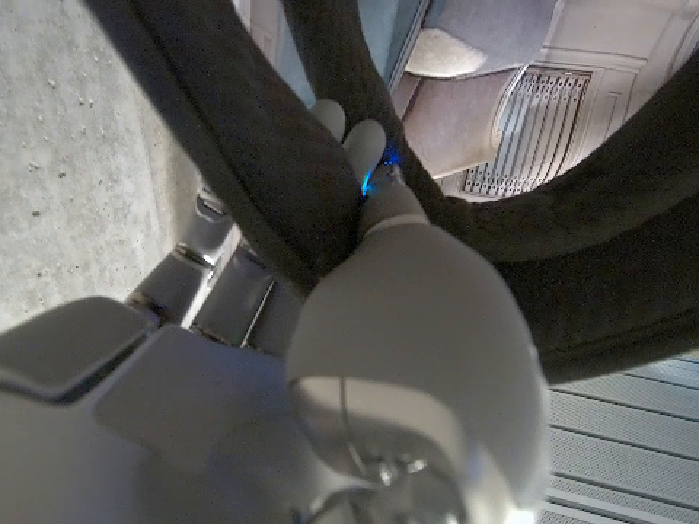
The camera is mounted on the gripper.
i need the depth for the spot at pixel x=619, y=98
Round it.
It's about 55 cm away.
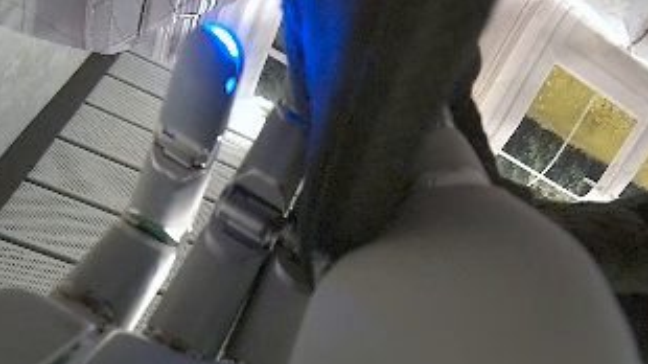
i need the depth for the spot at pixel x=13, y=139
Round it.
It's about 131 cm away.
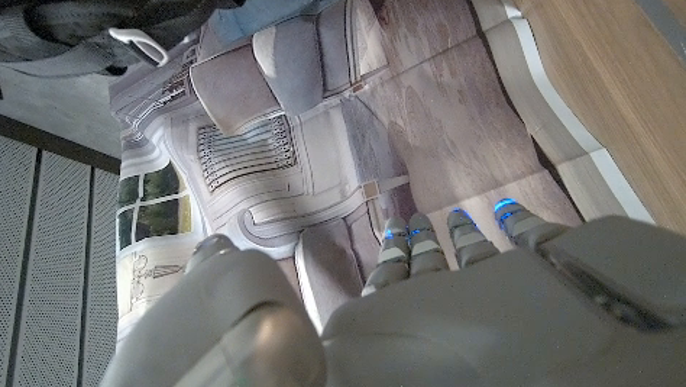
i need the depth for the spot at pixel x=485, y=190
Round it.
It's about 42 cm away.
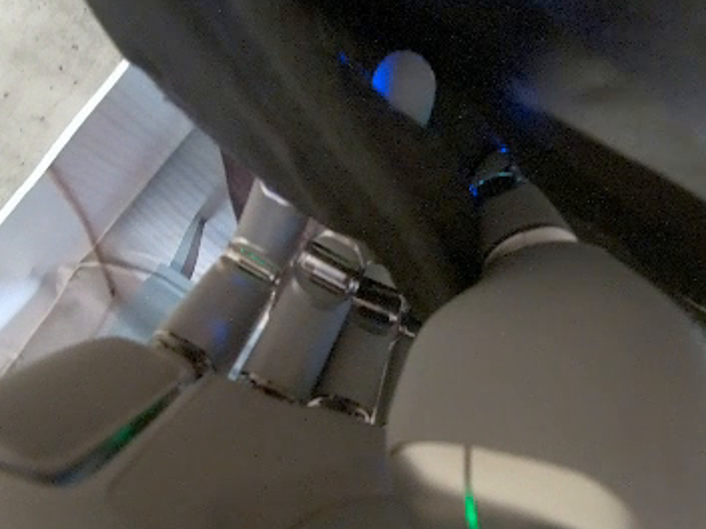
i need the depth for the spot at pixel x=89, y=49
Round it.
It's about 55 cm away.
